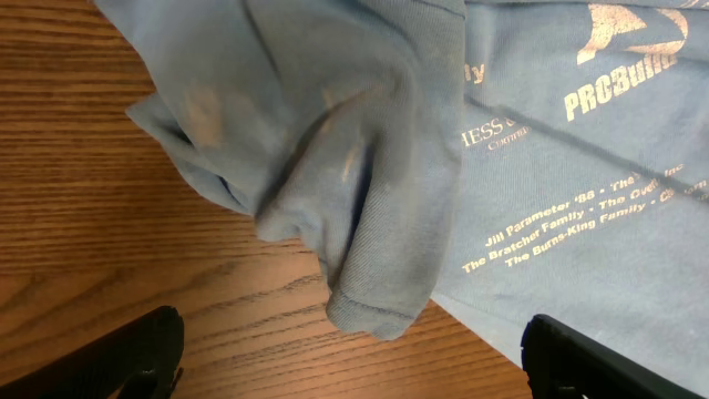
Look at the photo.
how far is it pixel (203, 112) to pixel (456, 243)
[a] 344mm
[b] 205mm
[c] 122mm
[c]
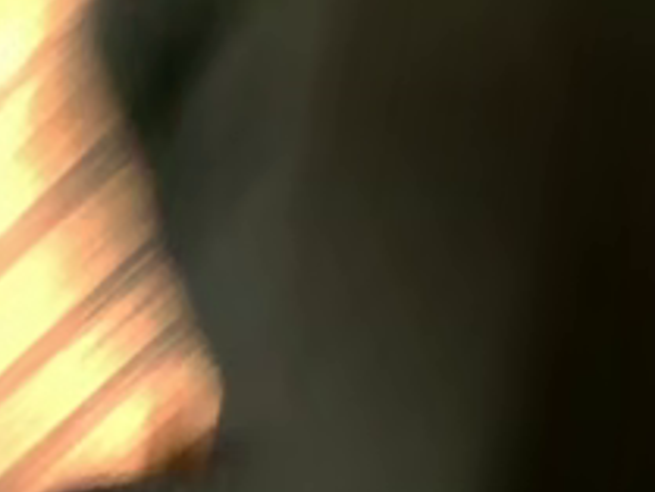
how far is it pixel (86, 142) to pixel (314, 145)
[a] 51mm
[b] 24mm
[b]
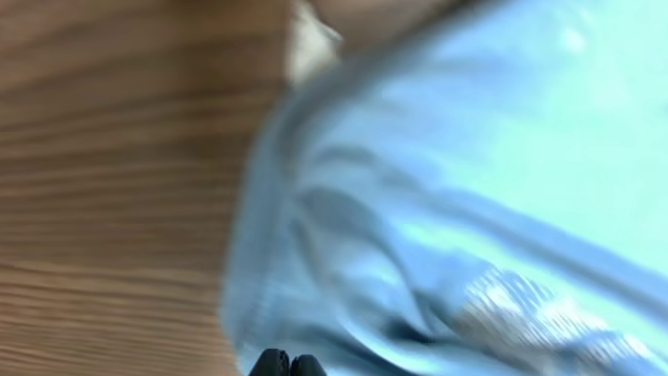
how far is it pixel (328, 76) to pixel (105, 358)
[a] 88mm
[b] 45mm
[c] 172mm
[c]
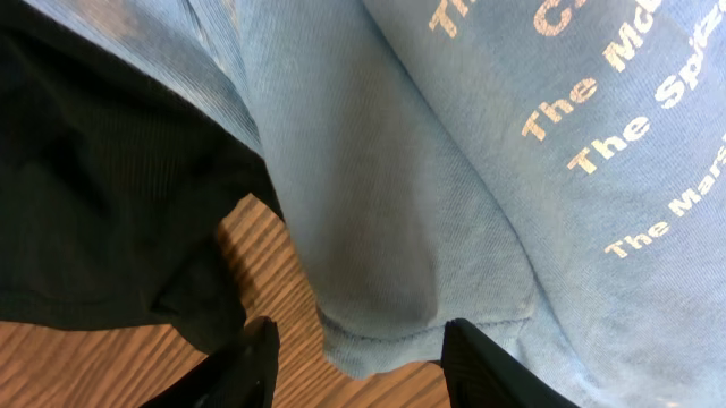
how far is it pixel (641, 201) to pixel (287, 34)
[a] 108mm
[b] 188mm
[a]
